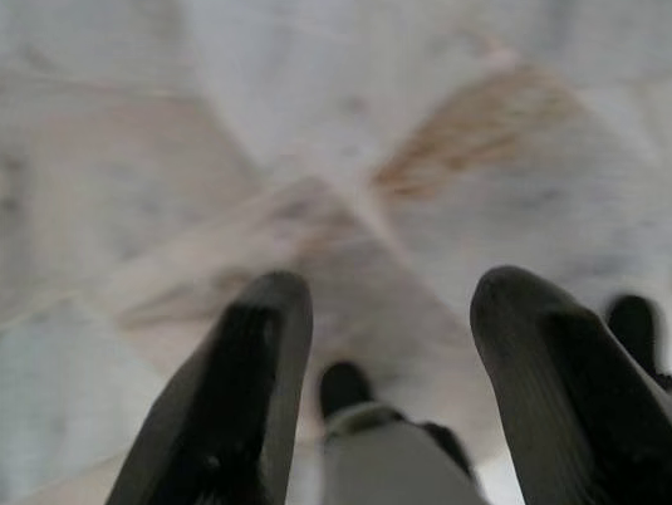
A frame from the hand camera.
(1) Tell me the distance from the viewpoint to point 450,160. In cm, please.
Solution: ~68.8 centimetres
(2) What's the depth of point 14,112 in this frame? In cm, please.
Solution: ~84.1 centimetres
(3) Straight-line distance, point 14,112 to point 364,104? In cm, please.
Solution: ~57.4 centimetres
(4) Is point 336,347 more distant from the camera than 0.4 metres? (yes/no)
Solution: Yes
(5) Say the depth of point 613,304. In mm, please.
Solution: ~652 millimetres
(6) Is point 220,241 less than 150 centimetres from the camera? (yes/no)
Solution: Yes
